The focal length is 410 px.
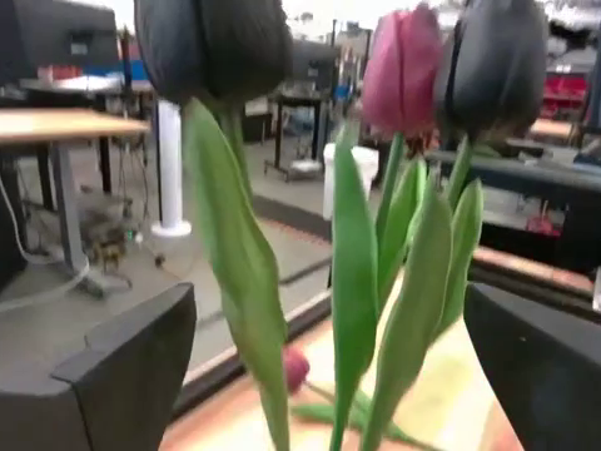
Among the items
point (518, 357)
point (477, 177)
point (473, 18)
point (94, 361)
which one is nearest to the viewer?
point (94, 361)

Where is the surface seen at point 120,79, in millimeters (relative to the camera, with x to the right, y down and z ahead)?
(-1317, -1069, 2951)

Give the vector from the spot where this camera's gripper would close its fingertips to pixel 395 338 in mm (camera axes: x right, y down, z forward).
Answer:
(20, 15, 16)

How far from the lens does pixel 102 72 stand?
2.849 metres

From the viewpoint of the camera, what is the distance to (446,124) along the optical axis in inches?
4.89

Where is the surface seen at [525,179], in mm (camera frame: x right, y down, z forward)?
(508, -103, 917)

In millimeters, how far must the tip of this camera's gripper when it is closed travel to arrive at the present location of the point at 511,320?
43

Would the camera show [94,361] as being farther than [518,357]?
No

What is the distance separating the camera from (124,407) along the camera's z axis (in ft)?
0.231

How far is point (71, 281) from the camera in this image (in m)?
2.163

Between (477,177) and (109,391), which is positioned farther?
(477,177)

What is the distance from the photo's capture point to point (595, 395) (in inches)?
2.61

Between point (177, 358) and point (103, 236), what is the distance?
2.928 metres

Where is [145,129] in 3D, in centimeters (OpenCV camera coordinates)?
(-76.6, -47.5, 200.1)

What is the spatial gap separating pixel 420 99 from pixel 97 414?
122 mm

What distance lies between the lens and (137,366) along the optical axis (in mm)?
74

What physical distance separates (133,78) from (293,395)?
3141 mm

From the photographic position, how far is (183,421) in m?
0.360

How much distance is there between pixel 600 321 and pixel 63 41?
122.58 inches

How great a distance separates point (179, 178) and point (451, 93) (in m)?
2.953

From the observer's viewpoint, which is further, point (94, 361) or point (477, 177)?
point (477, 177)

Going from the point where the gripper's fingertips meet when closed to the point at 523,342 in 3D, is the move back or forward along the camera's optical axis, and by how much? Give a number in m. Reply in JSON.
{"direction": "back", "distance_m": 0.026}

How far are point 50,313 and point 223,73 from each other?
2.190 meters

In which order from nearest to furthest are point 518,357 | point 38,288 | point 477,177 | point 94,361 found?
point 94,361
point 518,357
point 477,177
point 38,288

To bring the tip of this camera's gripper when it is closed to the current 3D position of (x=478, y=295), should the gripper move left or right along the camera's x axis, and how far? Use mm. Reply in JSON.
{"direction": "right", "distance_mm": 35}

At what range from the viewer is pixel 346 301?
0.140 meters

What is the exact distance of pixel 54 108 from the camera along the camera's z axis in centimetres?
250.4
